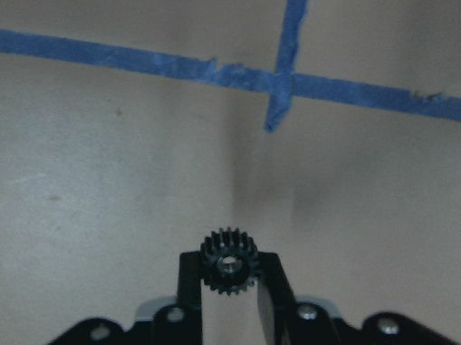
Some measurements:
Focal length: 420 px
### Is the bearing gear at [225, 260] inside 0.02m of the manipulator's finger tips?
yes

